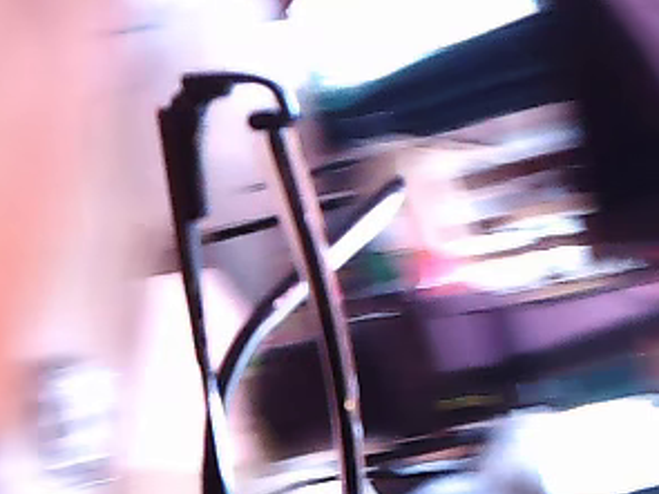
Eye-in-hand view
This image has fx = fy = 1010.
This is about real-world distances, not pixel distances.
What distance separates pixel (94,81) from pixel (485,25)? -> ~115.0 in
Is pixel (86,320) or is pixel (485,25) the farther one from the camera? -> pixel (485,25)
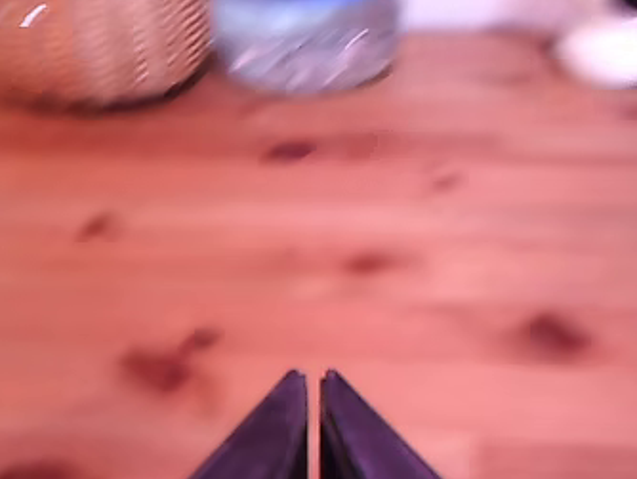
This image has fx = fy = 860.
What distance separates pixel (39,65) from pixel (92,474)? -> ~13.9 in
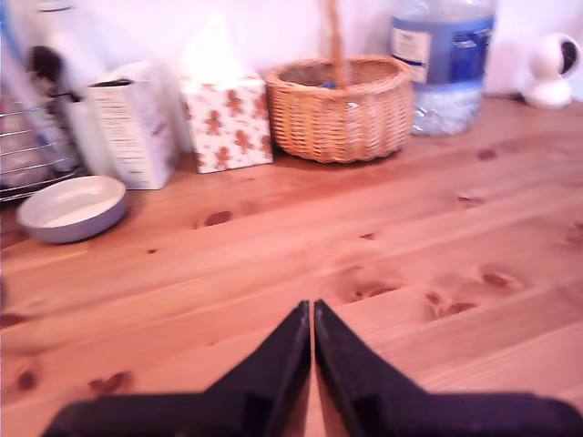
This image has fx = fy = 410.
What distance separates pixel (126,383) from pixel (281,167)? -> ~15.5 in
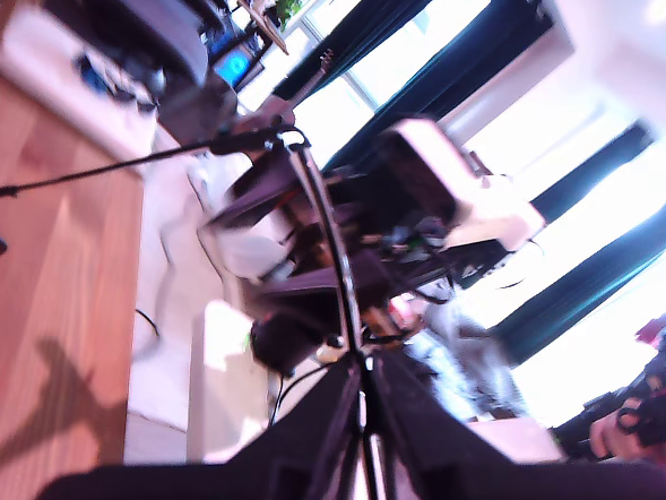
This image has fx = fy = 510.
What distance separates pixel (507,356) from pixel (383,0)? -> ~100.2 in
